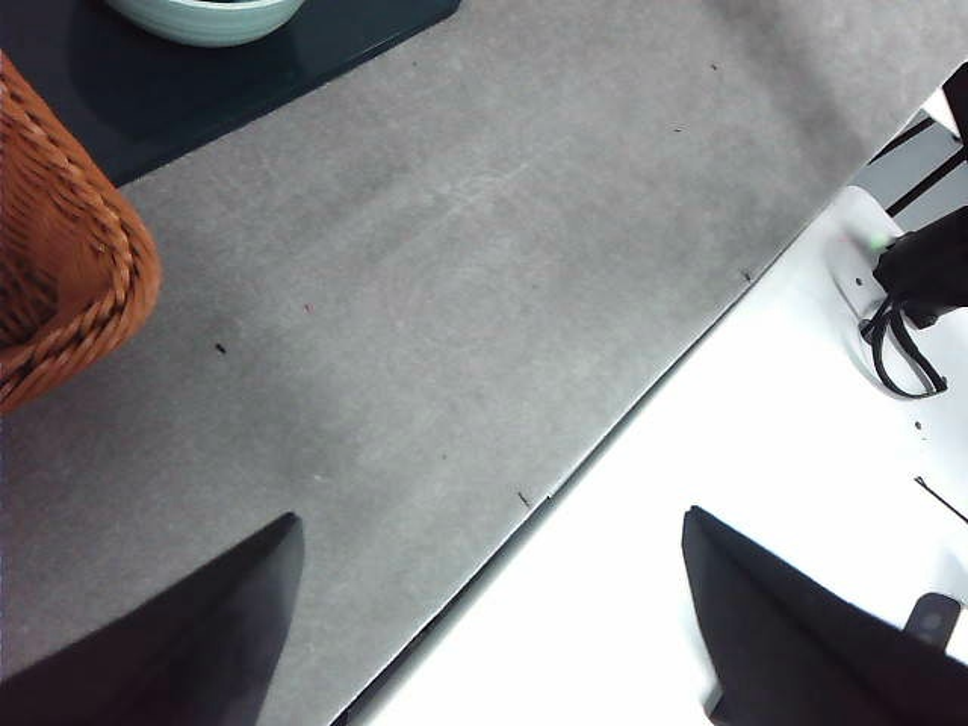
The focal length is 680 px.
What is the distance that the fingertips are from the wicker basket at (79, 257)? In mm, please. 209 millimeters.
